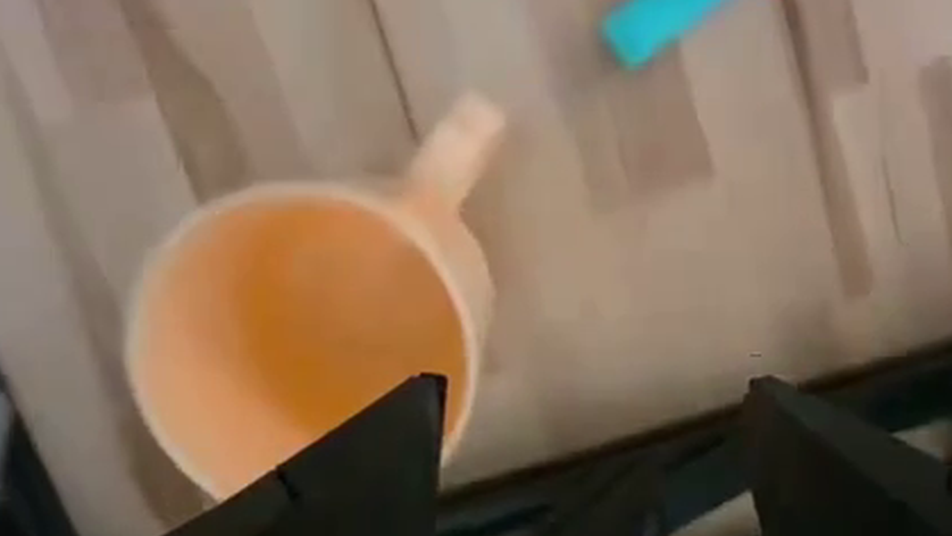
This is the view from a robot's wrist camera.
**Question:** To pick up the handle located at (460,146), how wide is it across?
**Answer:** Approx. 22 millimetres

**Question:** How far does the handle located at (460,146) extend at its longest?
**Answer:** Approx. 39 millimetres

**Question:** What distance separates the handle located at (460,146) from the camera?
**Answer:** Approx. 255 millimetres

